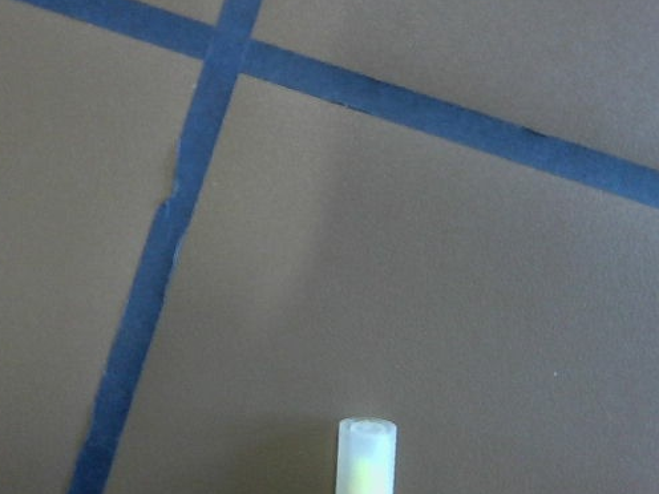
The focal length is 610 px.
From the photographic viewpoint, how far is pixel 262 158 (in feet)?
0.565

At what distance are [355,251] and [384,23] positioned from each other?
65 millimetres

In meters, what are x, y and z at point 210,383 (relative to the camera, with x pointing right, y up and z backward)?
(-0.033, -0.038, -0.173)

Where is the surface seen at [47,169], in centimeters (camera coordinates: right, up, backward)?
(-7.9, 2.2, -17.0)

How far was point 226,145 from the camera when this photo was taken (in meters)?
0.172

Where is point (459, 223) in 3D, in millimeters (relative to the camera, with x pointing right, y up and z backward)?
(37, 7, -174)

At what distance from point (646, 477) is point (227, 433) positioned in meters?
0.121

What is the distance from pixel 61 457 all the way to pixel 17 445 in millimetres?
13

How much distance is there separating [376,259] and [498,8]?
0.079 meters

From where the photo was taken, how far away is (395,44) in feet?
0.567

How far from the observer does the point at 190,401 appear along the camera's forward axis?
173 mm

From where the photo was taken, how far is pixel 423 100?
6.83 inches

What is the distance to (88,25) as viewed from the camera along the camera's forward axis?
17.0 cm

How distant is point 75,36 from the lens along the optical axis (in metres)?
0.170

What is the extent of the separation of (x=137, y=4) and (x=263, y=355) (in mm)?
104

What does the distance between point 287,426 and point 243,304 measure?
3.7 cm

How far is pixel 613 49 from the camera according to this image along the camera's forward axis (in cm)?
17.5

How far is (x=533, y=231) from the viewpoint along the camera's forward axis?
175 mm
